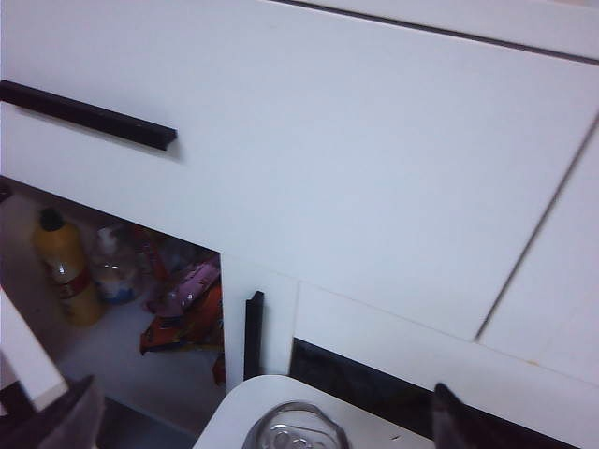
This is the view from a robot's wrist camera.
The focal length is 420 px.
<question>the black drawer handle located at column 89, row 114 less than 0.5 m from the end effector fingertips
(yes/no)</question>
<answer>Yes.</answer>
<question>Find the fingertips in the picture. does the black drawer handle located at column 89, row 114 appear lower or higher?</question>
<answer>Higher.</answer>
